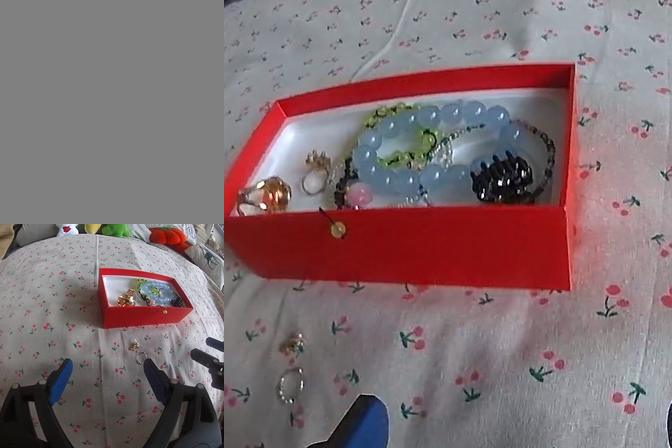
Prompt: Tell me the distance between the gold earring near 292,344 and the red box near 403,250. (in millimetres) A rough figure will do. Format: JSON
Response: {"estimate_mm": 79}

Prompt: Measure the straight-line distance from the surface at 475,202 to the surface at 569,162. (in millimetres) A rough figure will do. Format: JSON
Response: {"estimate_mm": 43}

Prompt: is the camera less than 100 millimetres away from the surface at 262,207
Format: JSON
Response: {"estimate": false}

Prompt: what depth is the surface at 510,108 at
(in millimetres) A rough figure will do. Format: JSON
Response: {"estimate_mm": 202}

Prompt: Distance of the surface at 475,202 from the lens, in millimetres? A rough figure will do. Format: JSON
Response: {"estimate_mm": 175}

